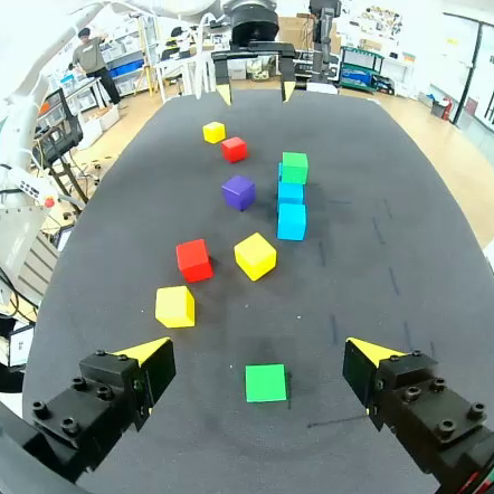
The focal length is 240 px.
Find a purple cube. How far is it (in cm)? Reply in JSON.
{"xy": [239, 189], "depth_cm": 28.1}
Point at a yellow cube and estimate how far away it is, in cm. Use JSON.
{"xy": [256, 256], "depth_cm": 22.7}
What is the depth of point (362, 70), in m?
2.814
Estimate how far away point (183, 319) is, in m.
0.199
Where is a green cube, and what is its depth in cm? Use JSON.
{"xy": [266, 385], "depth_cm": 16.3}
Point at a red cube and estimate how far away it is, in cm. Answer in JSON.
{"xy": [191, 255], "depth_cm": 22.7}
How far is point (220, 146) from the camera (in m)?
0.394
